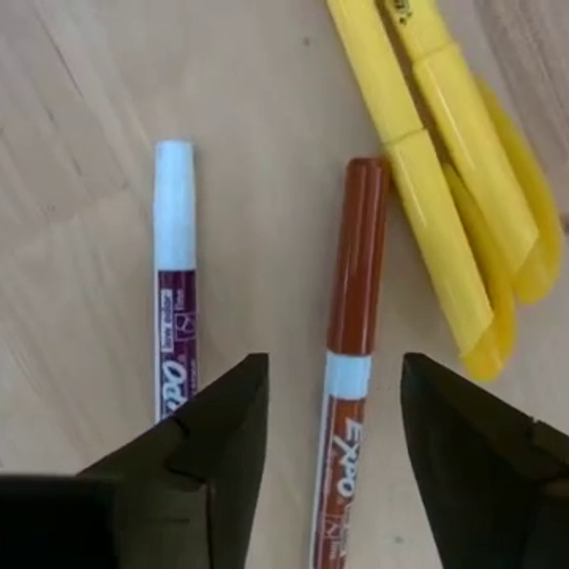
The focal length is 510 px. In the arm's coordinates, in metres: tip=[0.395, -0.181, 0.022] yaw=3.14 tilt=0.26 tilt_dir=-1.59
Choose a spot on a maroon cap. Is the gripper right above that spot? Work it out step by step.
Maroon cap: at (356, 271)
Going straight down, the gripper lands at: (331, 367)
Error right in the picture ≈ 0.005 m
Error up in the picture ≈ 0.023 m
Picture right, in the arm's axes = (cos(yaw), sin(yaw)) = (cos(3.14), sin(3.14)) = (-1.000, 0.002)
Picture up, in the arm's axes = (-sin(yaw), cos(yaw)) = (-0.002, -1.000)
Move = error right × picture right + error up × picture up = 0.005 × (-1.000, 0.002) + 0.023 × (-0.002, -1.000) = (-0.005, -0.023) m
Target = tip + move = (0.395, -0.181) + (-0.005, -0.023) = (0.390, -0.204) m
Length of the move = √((-0.005)² + (-0.023)²) = 0.024 m
Lined up (within 0.02 m)? 0.024 ≥ 0.02, so no
